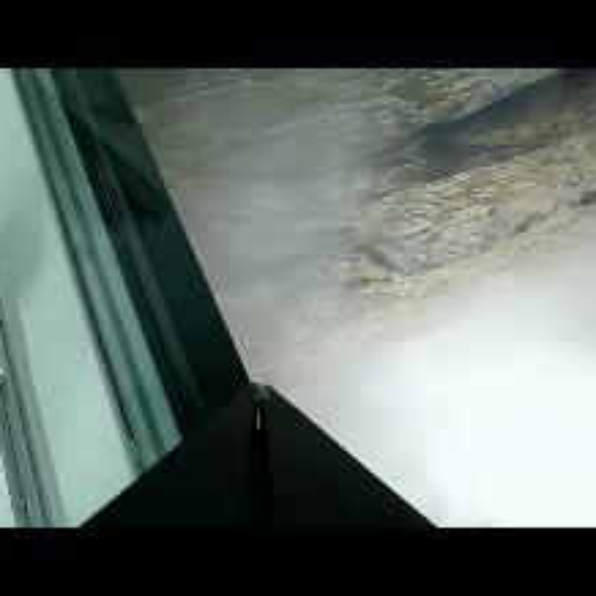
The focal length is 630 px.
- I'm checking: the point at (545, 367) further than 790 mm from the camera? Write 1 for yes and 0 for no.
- 0
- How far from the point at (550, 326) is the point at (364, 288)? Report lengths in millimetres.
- Approx. 129 mm.
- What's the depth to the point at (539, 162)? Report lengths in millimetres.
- Approx. 494 mm.
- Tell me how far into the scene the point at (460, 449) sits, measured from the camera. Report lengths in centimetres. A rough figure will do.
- Approx. 42 cm.
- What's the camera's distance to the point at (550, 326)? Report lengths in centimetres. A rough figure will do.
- Approx. 44 cm.
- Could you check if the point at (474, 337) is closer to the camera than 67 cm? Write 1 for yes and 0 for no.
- 1
